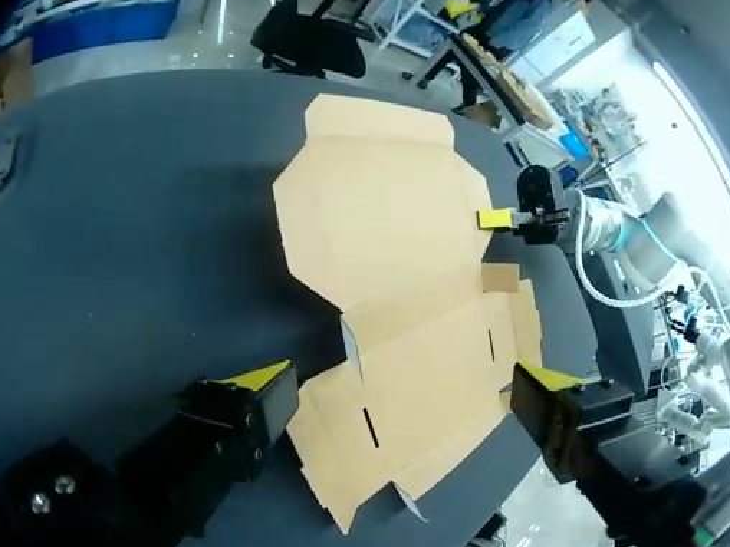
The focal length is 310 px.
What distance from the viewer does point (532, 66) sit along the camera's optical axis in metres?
2.755

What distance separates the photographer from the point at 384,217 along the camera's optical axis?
0.871 feet

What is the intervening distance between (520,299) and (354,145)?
0.970 ft

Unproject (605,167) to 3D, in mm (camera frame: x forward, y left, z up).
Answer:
(2844, -3111, 1401)

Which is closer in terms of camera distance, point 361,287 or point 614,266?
point 361,287

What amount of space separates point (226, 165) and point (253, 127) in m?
0.076

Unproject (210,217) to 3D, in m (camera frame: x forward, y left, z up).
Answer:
(0.267, 0.154, 0.053)

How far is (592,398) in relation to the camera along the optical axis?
0.064m

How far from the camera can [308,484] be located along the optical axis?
213 mm

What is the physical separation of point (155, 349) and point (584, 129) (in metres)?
4.783

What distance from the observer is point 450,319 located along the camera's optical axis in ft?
1.014

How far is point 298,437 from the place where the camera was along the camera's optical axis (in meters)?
0.208

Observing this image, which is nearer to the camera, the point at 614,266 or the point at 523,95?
the point at 614,266

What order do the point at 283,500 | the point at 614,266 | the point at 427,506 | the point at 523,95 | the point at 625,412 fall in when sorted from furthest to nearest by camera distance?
1. the point at 523,95
2. the point at 614,266
3. the point at 427,506
4. the point at 283,500
5. the point at 625,412

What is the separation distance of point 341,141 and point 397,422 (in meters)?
0.261

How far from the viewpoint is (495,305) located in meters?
0.361

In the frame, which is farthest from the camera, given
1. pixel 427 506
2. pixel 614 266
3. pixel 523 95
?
pixel 523 95

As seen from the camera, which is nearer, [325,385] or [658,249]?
[325,385]

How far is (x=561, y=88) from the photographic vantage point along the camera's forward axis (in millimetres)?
3079

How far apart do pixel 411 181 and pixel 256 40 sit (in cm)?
132.4

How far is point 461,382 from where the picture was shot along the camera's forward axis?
31.2cm

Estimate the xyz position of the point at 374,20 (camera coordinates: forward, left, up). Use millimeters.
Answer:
(2304, 6, 2593)

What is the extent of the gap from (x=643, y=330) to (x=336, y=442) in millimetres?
1555
